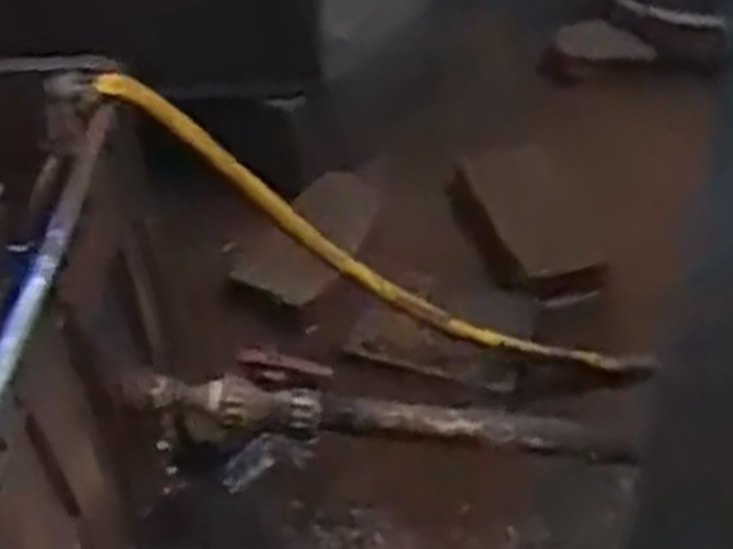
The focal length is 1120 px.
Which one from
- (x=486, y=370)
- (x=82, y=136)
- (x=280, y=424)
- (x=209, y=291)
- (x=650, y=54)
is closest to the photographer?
(x=280, y=424)

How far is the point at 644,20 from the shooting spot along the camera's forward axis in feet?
6.151

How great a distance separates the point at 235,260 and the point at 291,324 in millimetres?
104

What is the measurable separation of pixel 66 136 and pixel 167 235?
0.288 m

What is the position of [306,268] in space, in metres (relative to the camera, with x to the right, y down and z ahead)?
(-0.070, -0.007, 1.298)

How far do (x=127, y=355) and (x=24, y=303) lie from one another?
30.1cm

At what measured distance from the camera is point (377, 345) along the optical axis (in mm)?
1276

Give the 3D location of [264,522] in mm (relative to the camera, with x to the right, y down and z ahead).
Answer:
(-107, 259, 1176)

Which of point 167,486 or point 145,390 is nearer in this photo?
point 145,390

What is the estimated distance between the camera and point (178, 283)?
1.464m

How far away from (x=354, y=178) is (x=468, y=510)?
0.693 m

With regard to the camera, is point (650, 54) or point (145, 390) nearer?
point (145, 390)

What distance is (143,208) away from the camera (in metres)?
1.346

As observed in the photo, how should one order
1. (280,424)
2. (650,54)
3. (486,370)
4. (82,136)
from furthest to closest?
(650,54)
(486,370)
(82,136)
(280,424)

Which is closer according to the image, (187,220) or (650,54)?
(187,220)

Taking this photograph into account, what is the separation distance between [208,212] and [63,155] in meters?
0.229

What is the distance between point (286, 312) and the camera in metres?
1.375

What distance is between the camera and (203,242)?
1374 mm

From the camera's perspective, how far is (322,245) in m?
1.241

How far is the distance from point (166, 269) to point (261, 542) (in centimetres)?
43.8

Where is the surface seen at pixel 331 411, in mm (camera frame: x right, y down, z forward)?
(-33, 128, 1052)

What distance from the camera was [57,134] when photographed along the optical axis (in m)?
1.145

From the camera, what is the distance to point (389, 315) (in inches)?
49.78
